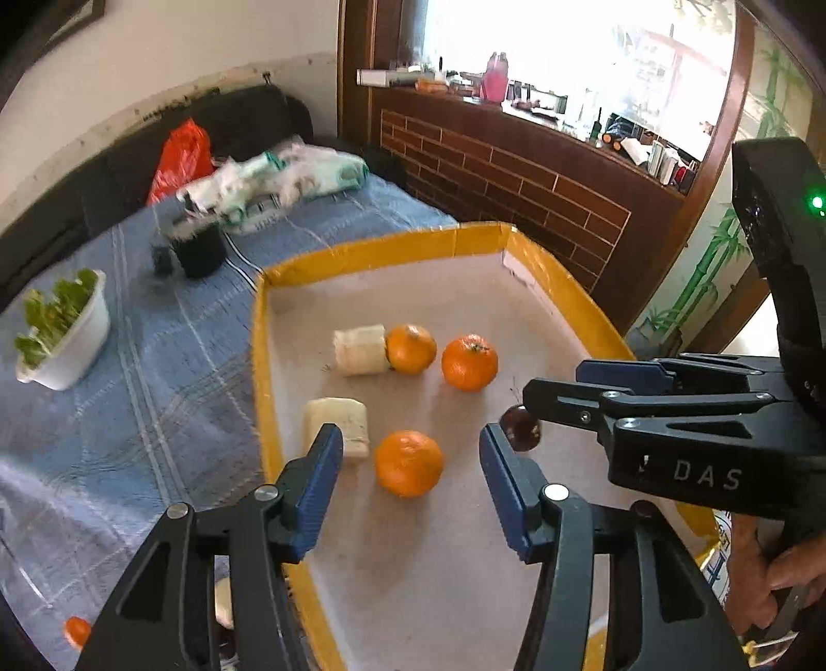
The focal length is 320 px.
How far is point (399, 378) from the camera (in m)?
0.214
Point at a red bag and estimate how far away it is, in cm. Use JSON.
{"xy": [185, 157], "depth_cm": 59.1}
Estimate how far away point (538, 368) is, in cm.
22.3
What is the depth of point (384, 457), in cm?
15.8
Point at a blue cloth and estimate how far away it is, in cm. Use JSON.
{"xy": [156, 427], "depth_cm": 17.8}
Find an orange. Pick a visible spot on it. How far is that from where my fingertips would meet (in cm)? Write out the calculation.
Where the fingertips would meet: pixel (411, 429), depth ~ 13.1 cm
Orange: pixel (408, 460), depth ~ 15.3 cm
Forward = object depth - fingertip depth = 15.3 - 13.1 = 2.2 cm
Right of the fingertips ~ -0.1 cm
Down from the fingertips ~ 2.2 cm
Distance = sqrt(forward**2 + right**2 + down**2) = sqrt(2.2**2 + (-0.1)**2 + 2.2**2) = 3.1 cm
